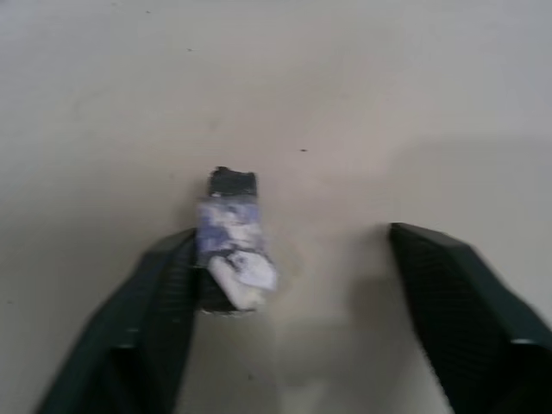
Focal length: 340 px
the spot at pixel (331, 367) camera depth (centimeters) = 9.1
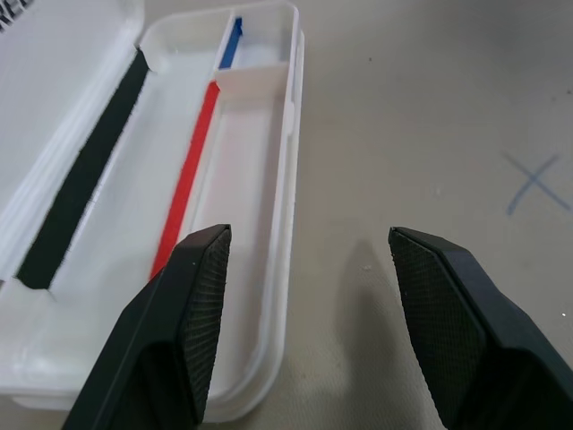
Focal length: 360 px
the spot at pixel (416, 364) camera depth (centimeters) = 9.3
